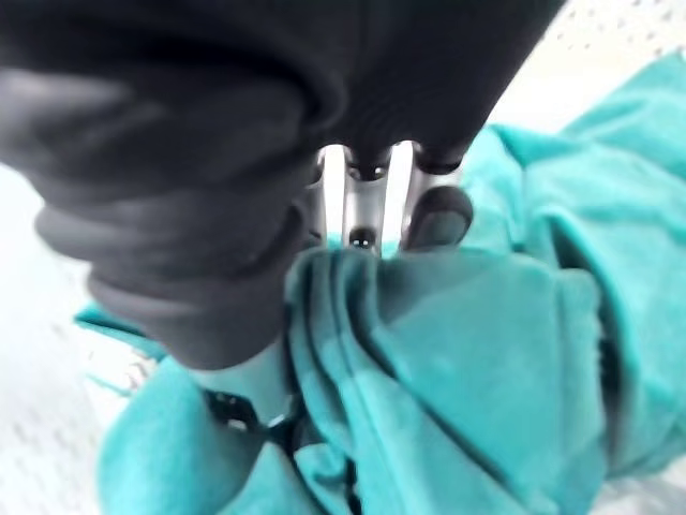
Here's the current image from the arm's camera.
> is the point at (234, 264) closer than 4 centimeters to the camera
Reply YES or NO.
NO.
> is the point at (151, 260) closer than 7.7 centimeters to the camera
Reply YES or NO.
YES.
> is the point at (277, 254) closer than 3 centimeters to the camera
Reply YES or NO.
NO.
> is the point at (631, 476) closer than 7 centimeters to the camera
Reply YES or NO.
NO.
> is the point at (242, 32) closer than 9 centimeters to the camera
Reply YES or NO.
YES.
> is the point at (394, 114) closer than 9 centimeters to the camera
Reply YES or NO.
YES.
